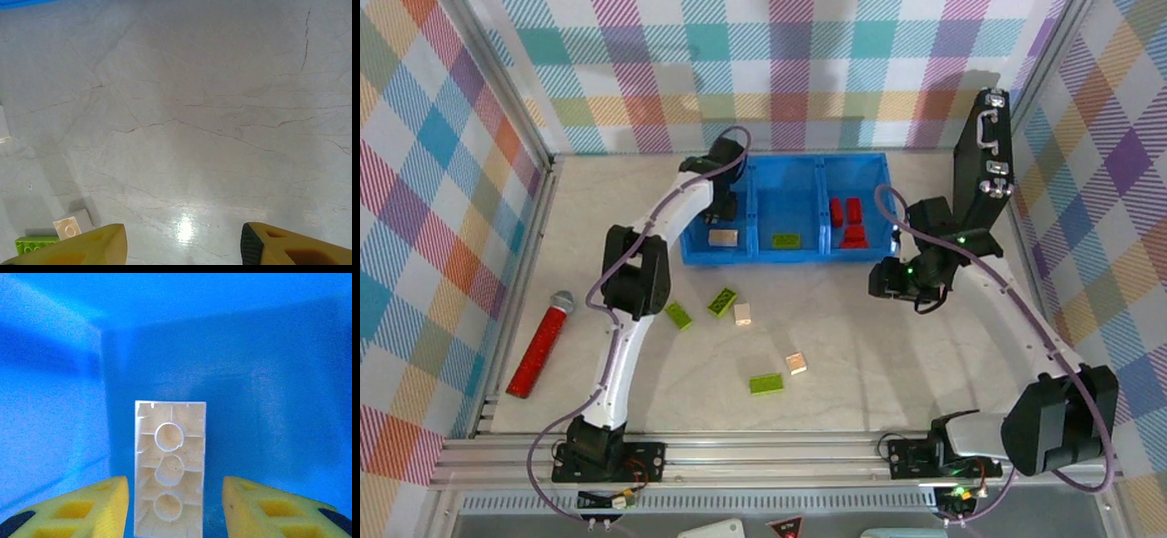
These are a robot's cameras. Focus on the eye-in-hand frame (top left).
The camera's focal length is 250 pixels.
What depth does the camera see the worktop at (x=234, y=115) at?
218 mm
In this picture, how far from the camera is point (x=55, y=144)?
281 mm
For point (x=109, y=240) and point (x=180, y=204), which is farther from the camera?
point (x=180, y=204)
Which one is more distant from the lens: point (x=6, y=74) or point (x=175, y=116)?
point (x=6, y=74)
Estimate how far from the lens point (x=241, y=123) is.
217 mm
